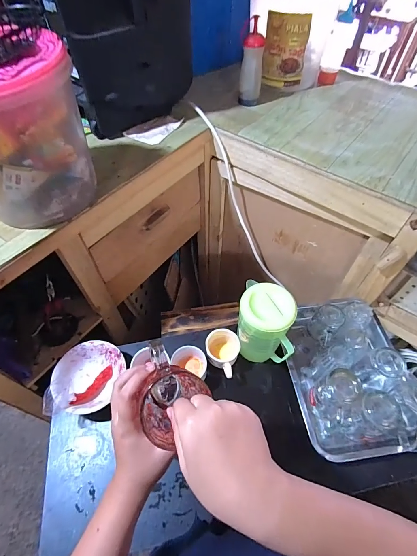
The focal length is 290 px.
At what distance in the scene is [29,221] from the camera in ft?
1.83

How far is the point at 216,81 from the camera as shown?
86.8 cm

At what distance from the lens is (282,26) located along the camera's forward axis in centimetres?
74.5

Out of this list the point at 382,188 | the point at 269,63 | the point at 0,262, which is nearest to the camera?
the point at 0,262

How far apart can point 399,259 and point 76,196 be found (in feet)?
2.29

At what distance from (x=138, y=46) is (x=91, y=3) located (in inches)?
4.71

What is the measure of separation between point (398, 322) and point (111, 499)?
808 mm

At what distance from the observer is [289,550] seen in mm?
225

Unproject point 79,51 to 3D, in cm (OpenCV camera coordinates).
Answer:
(-26.0, -45.7, 59.5)

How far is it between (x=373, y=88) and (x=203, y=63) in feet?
1.77

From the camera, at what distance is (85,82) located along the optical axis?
643 mm

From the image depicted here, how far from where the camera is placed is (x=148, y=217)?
766 mm

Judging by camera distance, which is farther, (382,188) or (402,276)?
(402,276)

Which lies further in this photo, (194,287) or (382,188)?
(194,287)

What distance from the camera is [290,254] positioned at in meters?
0.92

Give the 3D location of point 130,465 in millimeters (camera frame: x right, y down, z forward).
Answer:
(-87, 211, 332)

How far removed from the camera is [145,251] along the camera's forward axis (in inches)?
32.93

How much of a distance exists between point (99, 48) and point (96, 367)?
691mm

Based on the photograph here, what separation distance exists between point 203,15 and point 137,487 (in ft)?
3.73

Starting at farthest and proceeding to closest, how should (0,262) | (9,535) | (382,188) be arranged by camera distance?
(9,535) > (382,188) > (0,262)

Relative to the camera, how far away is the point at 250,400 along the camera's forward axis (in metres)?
0.69

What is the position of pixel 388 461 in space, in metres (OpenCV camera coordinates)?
(0.359, 0.366, 0.589)
